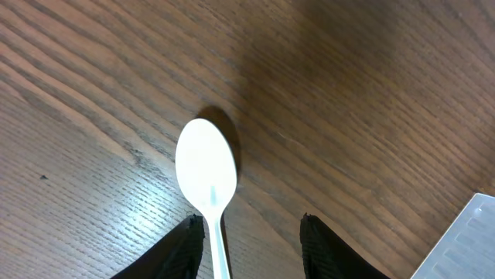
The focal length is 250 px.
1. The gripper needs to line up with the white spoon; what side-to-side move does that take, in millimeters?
left by 27 mm
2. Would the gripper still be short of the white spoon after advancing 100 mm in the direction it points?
no
